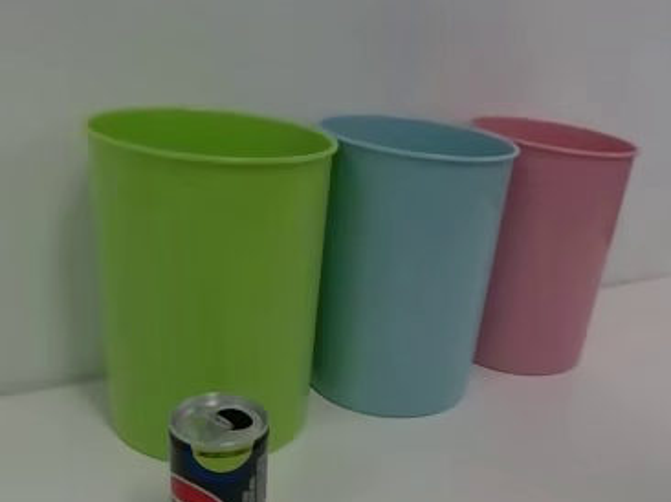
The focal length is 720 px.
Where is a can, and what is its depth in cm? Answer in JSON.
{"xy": [219, 493], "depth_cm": 37.9}
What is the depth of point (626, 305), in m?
0.93
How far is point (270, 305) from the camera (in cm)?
48.0
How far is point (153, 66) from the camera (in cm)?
52.7
